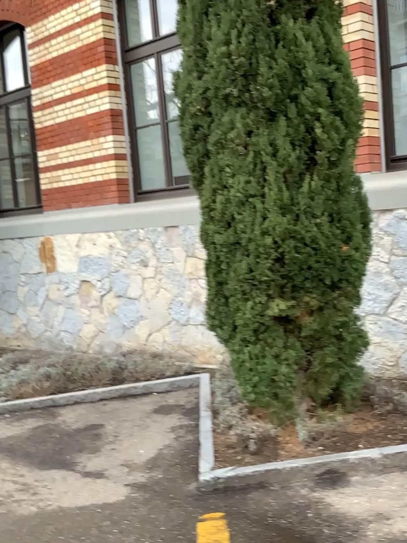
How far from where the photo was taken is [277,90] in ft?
11.9

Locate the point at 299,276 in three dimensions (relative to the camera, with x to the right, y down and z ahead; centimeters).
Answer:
(56, 3, 379)

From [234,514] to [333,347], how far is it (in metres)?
1.20

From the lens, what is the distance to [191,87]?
3.85 meters

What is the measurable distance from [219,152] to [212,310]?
1.00 metres

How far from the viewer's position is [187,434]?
457 cm

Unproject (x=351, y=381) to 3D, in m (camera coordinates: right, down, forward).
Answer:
(0.94, 0.69, 4.14)

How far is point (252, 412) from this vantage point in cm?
413

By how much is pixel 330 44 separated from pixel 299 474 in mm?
2435

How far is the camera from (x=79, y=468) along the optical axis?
421 cm

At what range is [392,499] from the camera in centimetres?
323

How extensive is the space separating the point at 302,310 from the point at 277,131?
1059 mm

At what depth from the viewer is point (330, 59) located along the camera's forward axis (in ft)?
12.2

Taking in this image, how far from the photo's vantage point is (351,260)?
3938mm

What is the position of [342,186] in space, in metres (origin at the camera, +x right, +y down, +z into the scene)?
(0.82, -0.50, 3.83)

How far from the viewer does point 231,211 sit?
12.5 feet
